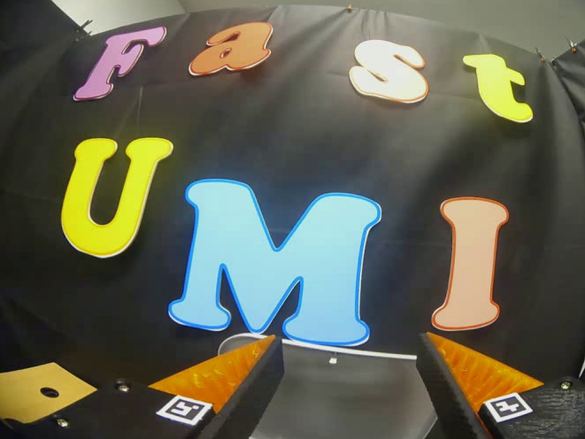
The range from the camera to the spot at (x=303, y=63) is 22.9 inches.
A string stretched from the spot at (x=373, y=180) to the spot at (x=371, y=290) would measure 8.8 inches.
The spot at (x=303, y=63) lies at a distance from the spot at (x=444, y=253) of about 22.7 inches.
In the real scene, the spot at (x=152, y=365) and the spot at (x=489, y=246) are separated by 29.0 inches, point to point.
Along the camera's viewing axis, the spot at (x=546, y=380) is 13.0 inches out.
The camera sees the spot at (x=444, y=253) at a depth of 17.7 inches.
